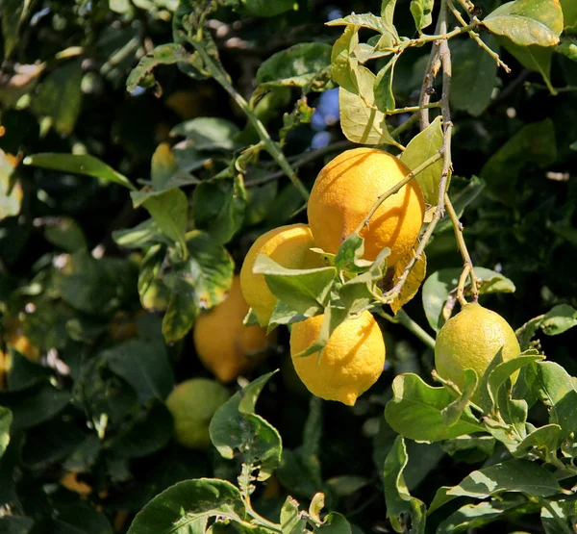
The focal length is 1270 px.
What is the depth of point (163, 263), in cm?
103.6
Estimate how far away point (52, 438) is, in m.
1.075
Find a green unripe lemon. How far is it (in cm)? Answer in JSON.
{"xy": [473, 343], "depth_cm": 73.7}
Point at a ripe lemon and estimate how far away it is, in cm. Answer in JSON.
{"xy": [359, 197], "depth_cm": 73.2}
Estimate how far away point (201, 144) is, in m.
1.095
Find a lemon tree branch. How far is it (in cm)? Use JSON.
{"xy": [250, 115], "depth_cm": 96.8}
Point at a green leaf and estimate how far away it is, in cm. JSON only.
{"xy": [501, 482], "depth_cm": 77.2}
